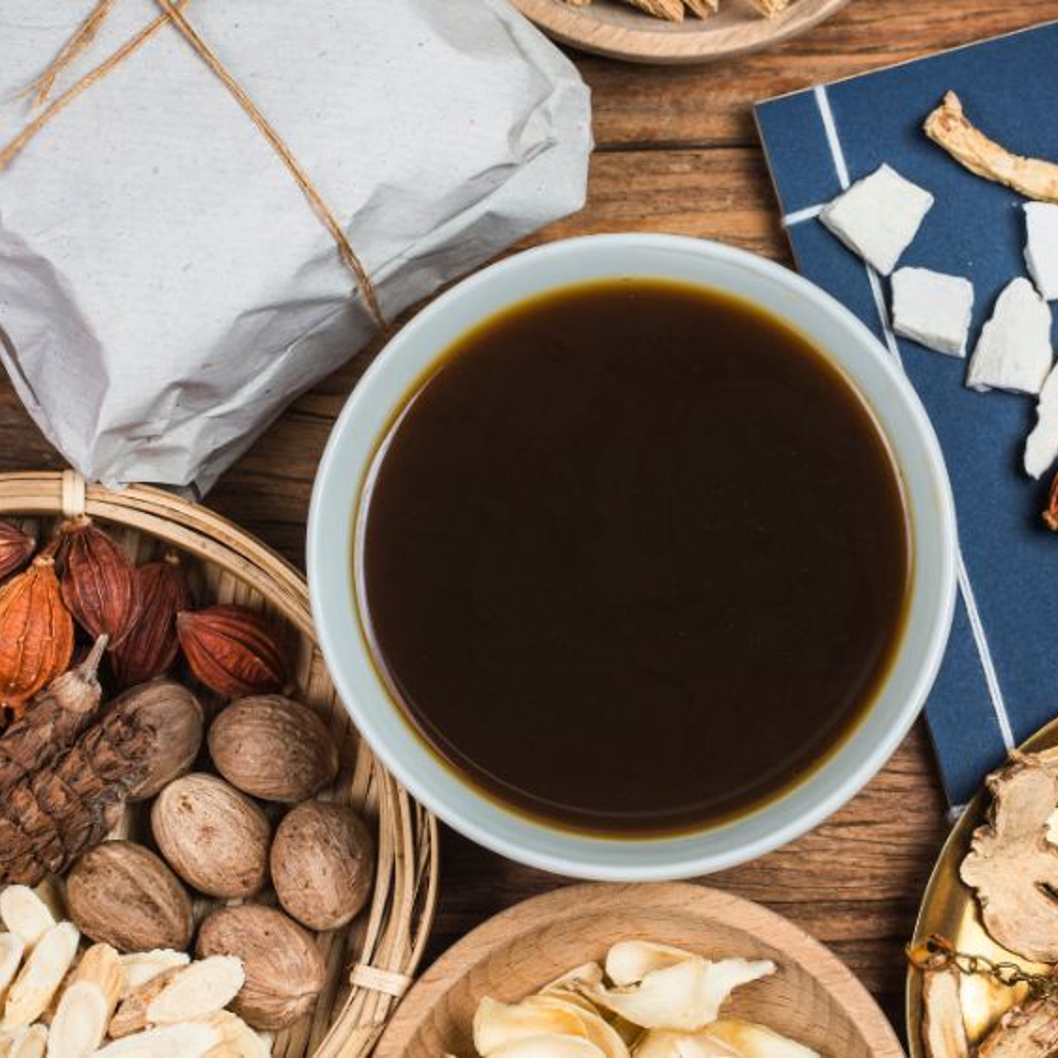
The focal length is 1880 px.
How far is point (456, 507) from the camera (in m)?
0.370
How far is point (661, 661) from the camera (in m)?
0.365
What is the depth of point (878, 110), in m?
0.436
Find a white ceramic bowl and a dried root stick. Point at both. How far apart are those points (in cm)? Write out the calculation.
White ceramic bowl: pixel (358, 473), depth ≈ 37.0 cm
Dried root stick: pixel (1015, 164), depth ≈ 43.0 cm
Gap in the image plane ≈ 15.9 cm
Depth gap = 43.0 - 37.0 = 6.0 cm
Distance = √(gap in the image plane² + depth gap²) = √(15.9² + 6.0²) = 17.0 cm
